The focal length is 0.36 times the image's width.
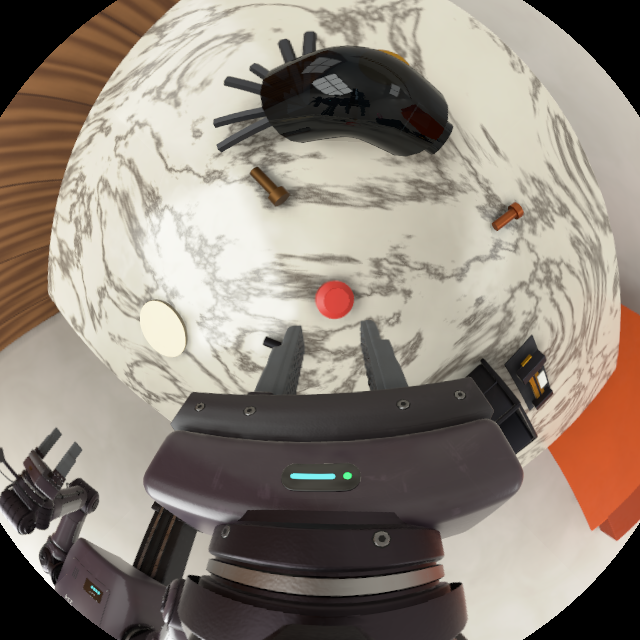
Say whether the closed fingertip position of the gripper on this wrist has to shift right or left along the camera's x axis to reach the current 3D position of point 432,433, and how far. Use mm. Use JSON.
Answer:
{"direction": "right", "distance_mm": 23}

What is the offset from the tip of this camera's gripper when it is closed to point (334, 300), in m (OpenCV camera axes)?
(0.006, -0.030, 0.064)

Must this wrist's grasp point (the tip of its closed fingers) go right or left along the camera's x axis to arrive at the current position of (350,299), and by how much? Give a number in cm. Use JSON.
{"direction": "right", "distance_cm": 2.3}

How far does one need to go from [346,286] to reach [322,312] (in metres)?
0.036

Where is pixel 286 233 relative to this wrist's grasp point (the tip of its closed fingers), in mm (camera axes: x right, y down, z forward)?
(-43, -100, 59)

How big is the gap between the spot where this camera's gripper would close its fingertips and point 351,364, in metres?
0.133

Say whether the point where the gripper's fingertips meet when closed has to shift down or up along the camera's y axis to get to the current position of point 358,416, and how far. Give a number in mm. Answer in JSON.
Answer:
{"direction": "down", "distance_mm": 18}

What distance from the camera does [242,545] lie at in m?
0.026

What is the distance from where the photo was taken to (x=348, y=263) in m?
0.232

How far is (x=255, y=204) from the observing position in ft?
0.689

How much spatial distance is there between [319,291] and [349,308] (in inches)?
1.44

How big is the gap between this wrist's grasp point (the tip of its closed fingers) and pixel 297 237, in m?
0.117

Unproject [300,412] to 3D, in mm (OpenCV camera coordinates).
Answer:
(-6, 29, 68)

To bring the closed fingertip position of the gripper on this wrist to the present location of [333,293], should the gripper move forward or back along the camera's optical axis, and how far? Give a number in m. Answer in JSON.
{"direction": "forward", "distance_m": 0.062}

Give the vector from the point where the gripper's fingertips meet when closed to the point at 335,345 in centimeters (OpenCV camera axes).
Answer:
(1.0, 2.0, 11.0)

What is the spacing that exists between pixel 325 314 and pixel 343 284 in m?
0.036

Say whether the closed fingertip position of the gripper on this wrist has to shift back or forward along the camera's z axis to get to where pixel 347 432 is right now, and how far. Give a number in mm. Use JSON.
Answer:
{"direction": "back", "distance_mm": 104}

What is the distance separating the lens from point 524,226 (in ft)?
0.631

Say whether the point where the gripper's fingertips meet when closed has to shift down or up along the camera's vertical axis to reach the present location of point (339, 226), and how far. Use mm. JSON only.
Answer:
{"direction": "up", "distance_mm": 105}

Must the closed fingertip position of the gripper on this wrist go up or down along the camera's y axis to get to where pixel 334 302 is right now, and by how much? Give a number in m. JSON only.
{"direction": "up", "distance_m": 0.028}
